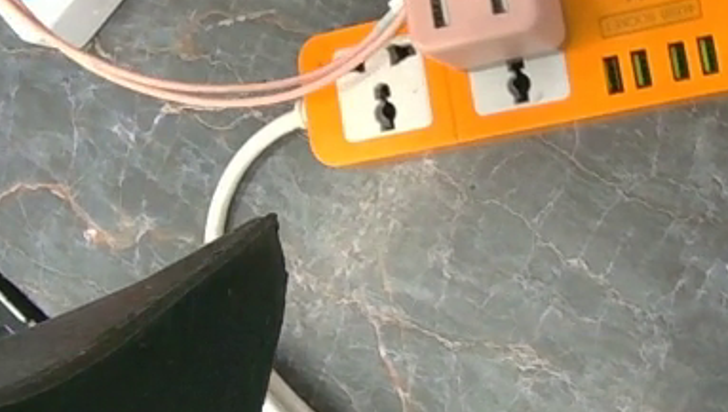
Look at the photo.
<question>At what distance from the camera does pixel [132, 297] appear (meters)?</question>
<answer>0.115 meters, roughly.</answer>
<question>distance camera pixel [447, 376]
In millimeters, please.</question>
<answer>Approximately 321 millimeters.</answer>
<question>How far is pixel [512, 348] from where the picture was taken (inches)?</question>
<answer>Roughly 12.2 inches.</answer>
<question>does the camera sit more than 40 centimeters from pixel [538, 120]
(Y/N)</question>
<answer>N</answer>
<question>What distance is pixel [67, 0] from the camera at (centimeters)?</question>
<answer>Estimated at 35.1 centimeters.</answer>
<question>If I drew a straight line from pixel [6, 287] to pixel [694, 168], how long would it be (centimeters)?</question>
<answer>approx 30.7 centimeters</answer>
